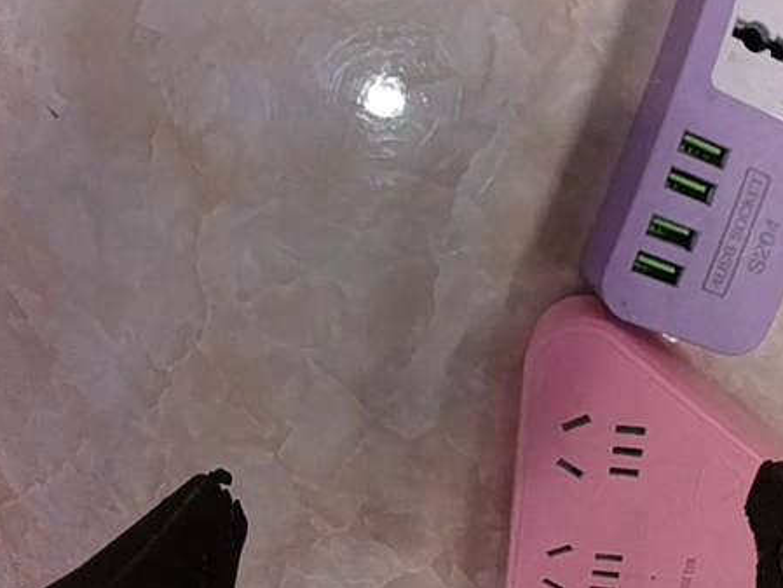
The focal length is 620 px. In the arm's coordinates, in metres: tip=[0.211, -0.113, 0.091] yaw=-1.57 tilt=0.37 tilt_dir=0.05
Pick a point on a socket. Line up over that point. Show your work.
Socket: pixel (658, 484)
Going straight down, the gripper lands at: (494, 350)
Gap right in the picture ≈ 0.043 m
Gap up in the picture ≈ -0.028 m
Picture right, in the arm's axes = (cos(yaw), sin(yaw)) = (cos(-1.57), sin(-1.57)) = (0.001, -1.000)
Picture up, in the arm's axes = (-sin(yaw), cos(yaw)) = (1.000, 0.001)
Move = gap right × picture right + gap up × picture up = 0.043 × (0.001, -1.000) + (-0.028) × (1.000, 0.001) = (-0.028, -0.043) m
Goal = tip + move = (0.211, -0.113) + (-0.028, -0.043) = (0.183, -0.156) m
Distance to move = √((-0.028)² + (-0.043)²) = 0.051 m
Lined up to begin with (within 0.02 m)? 0.051 ≥ 0.02, so no
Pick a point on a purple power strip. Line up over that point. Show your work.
Purple power strip: pixel (761, 84)
Going straight down, the gripper lands at: (494, 350)
Gap right in the picture ≈ 0.069 m
Gap up in the picture ≈ 0.075 m
Picture right, in the arm's axes = (cos(yaw), sin(yaw)) = (cos(-1.57), sin(-1.57)) = (0.001, -1.000)
Picture up, in the arm's axes = (-sin(yaw), cos(yaw)) = (1.000, 0.001)
Move = gap right × picture right + gap up × picture up = 0.069 × (0.001, -1.000) + 0.075 × (1.000, 0.001) = (0.075, -0.069) m
Goal = tip + move = (0.211, -0.113) + (0.075, -0.069) = (0.286, -0.182) m
Distance to move = √(0.075² + (-0.069)²) = 0.102 m
Lined up to begin with (within 0.02 m)? 0.102 ≥ 0.02, so no
